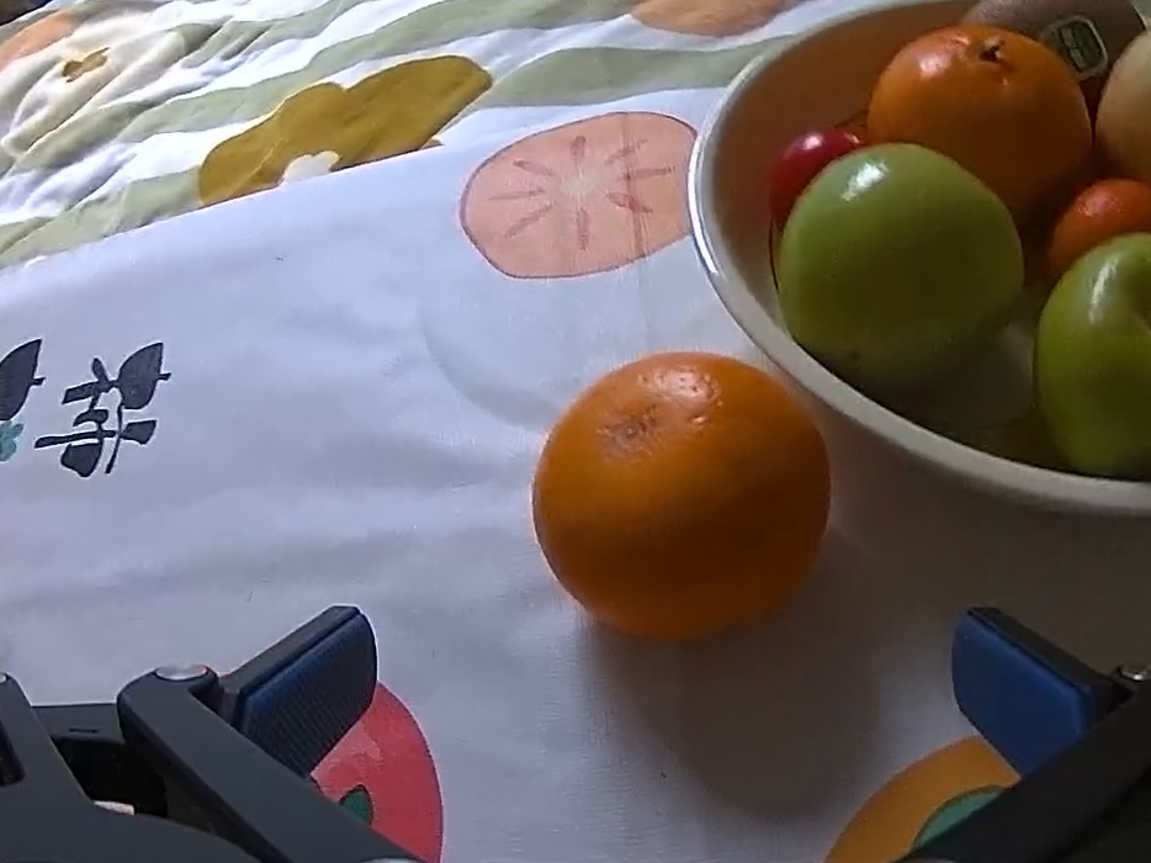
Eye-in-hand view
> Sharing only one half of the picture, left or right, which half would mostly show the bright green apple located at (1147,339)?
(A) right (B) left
A
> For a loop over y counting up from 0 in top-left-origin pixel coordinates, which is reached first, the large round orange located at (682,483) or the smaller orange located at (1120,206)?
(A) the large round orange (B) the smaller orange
B
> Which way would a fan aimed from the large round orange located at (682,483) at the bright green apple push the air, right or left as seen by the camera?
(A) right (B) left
A
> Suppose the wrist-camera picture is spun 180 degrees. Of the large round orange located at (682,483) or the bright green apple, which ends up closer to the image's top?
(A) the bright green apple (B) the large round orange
B
